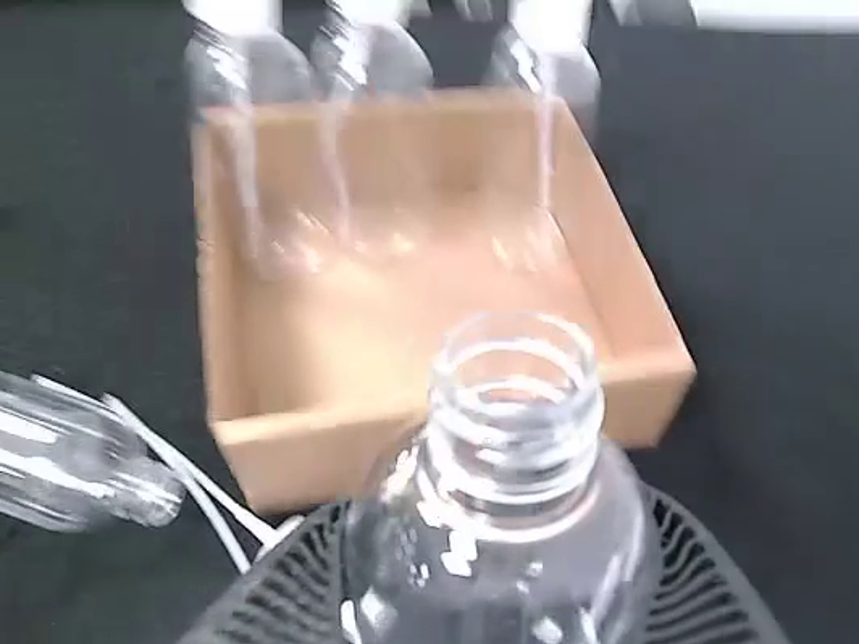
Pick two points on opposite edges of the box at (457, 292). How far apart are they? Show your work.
Actual size ≈ 15.0 cm
Edges: (200, 317), (650, 274)
Apparent size = sqrt((650 - 200)^2 + (317 - 274)^2) = 452 px
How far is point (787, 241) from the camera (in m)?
0.339
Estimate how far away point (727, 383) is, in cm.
29.3
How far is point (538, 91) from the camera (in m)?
0.261
